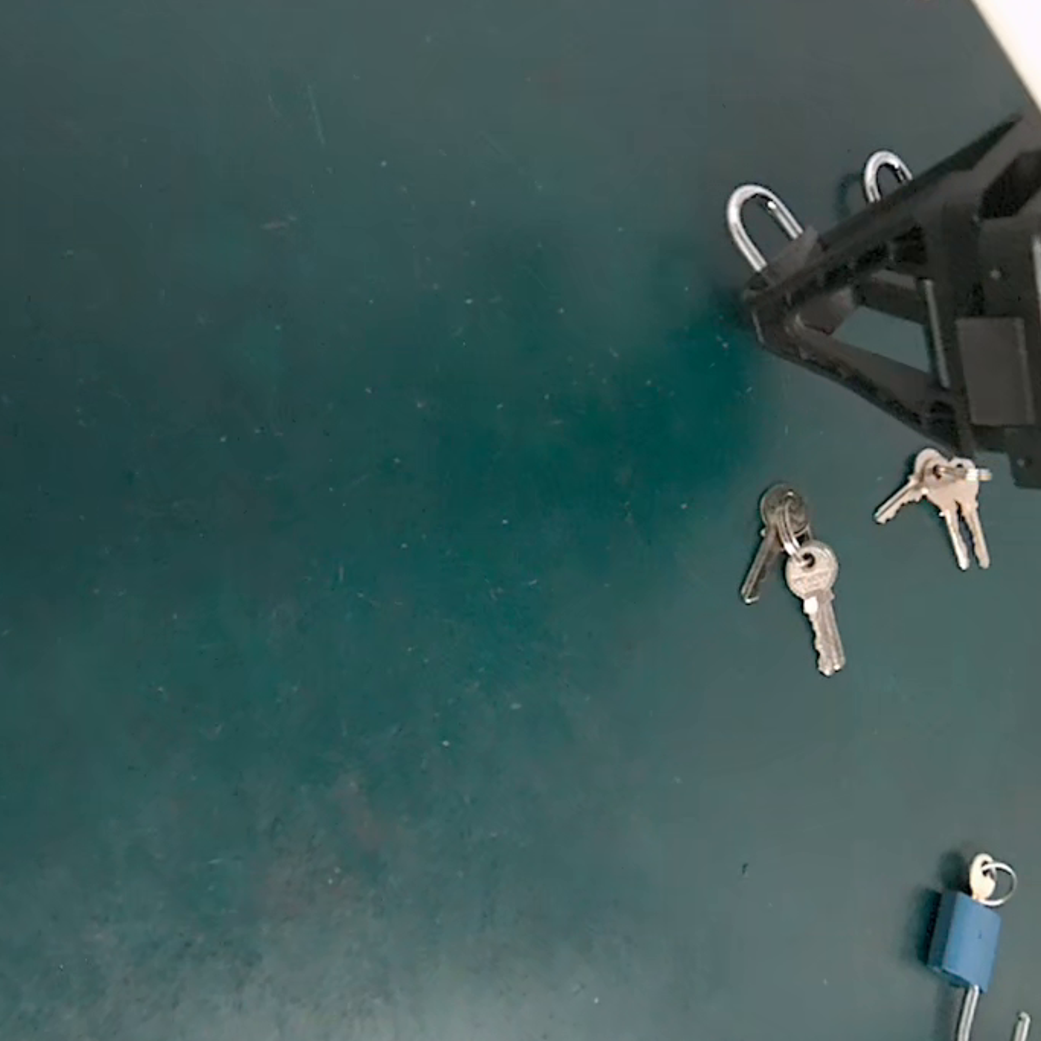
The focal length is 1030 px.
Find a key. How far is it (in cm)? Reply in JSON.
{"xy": [808, 570], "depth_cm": 33.1}
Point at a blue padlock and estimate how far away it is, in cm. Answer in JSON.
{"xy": [960, 951], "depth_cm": 33.5}
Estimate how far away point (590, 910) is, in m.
0.278
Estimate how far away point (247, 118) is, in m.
0.259
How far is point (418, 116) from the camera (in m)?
0.284
